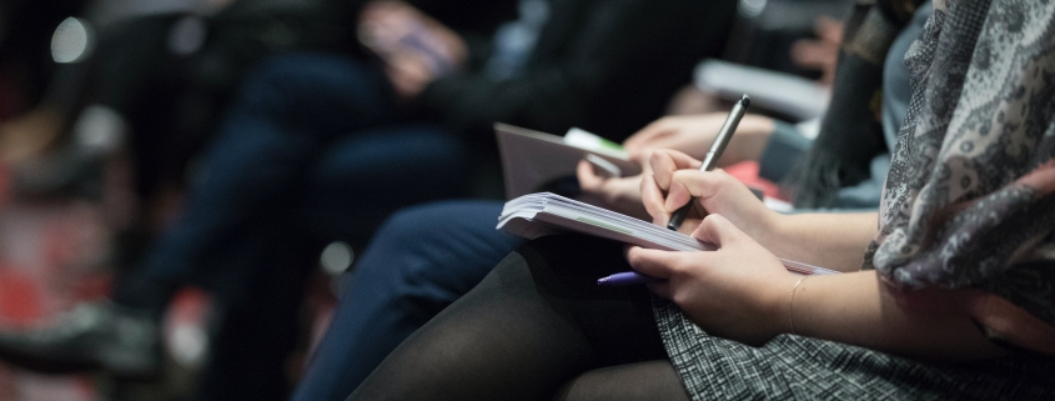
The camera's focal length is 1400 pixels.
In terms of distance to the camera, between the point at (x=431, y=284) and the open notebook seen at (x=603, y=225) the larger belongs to the point at (x=431, y=284).
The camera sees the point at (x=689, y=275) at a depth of 116.9 cm.
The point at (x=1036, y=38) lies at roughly 104.3 cm from the camera.
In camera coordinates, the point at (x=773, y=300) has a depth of 115.9 cm.
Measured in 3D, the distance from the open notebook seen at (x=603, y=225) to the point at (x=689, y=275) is 8.5 cm.
